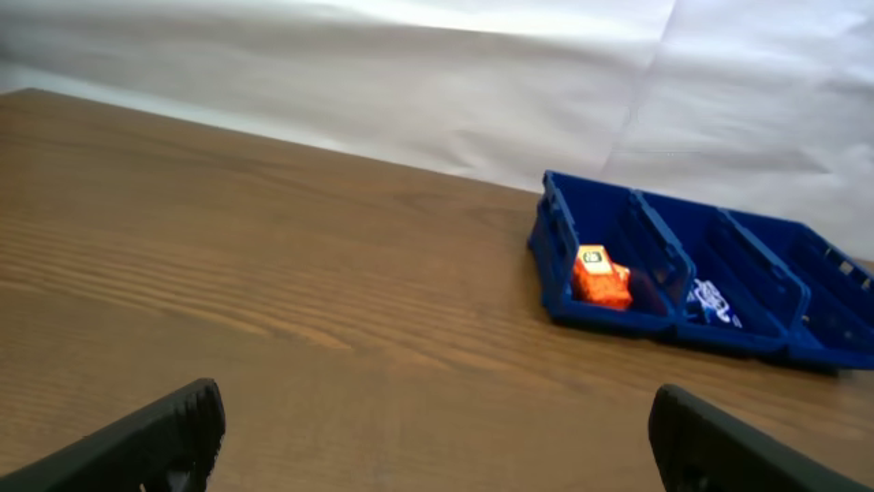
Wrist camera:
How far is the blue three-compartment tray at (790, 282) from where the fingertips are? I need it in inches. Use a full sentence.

The straight-line distance between the gripper tips and the blue three-compartment tray at (790, 282) is 16.0 inches.

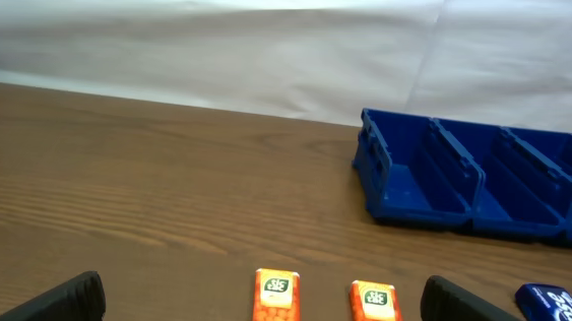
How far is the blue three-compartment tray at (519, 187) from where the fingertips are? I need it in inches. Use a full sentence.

The straight-line distance between the gripper tips and the blue three-compartment tray at (519, 187) is 17.6 inches.

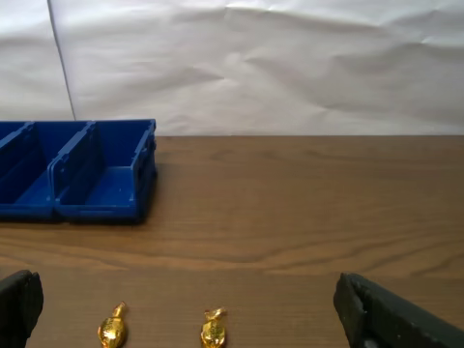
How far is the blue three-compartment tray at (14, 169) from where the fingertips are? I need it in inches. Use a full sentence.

The straight-line distance between the gripper tips and the blue three-compartment tray at (14, 169) is 16.4 inches.

